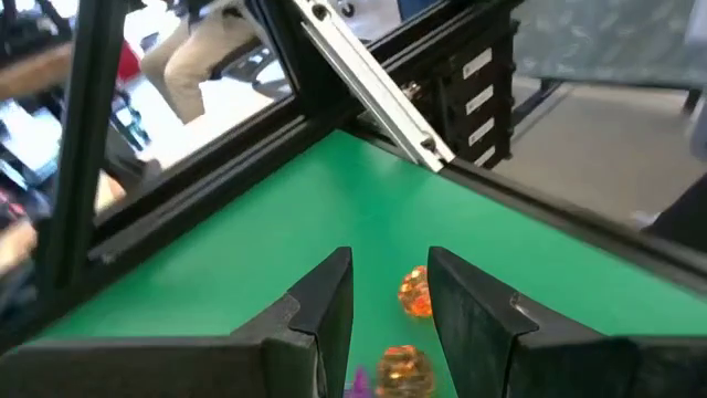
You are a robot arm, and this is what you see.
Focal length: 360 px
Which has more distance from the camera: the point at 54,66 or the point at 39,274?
point at 54,66

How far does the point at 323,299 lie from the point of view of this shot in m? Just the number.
0.072

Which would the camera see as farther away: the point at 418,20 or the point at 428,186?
point at 418,20

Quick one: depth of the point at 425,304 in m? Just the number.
0.163

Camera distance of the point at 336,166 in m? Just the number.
0.271

